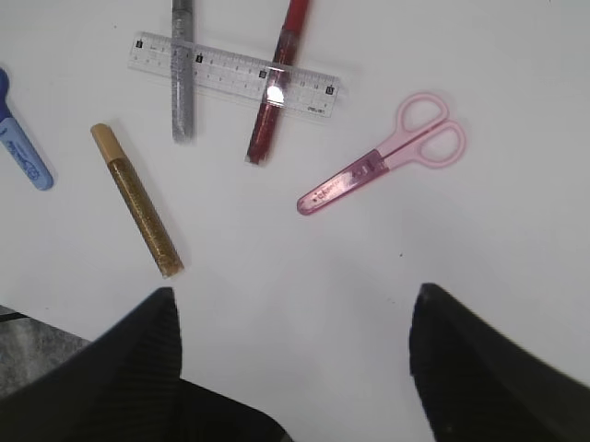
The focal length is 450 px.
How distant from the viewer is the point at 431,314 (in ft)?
0.34

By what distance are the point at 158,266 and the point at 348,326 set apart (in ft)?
0.48

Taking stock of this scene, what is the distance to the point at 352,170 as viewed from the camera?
1.037 ft

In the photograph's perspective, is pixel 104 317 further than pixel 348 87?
Yes

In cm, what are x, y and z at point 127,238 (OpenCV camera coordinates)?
(-13.2, 2.7, 35.5)

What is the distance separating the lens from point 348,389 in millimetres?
314

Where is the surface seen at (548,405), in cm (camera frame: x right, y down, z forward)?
(3.7, 3.0, 6.7)

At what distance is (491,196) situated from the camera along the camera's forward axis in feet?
0.98

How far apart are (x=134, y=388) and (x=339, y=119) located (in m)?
0.26

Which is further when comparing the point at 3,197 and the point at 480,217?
the point at 3,197

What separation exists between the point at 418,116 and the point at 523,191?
8.3cm

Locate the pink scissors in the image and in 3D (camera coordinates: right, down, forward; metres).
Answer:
(378,167), at (0.056, -0.025, 0.311)

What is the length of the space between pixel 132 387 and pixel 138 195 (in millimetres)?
272

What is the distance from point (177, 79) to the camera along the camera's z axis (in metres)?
0.34

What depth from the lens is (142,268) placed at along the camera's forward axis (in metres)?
0.35

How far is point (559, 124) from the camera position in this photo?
0.960 feet

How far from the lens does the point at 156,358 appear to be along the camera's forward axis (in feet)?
0.33

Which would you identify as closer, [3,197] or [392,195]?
[392,195]
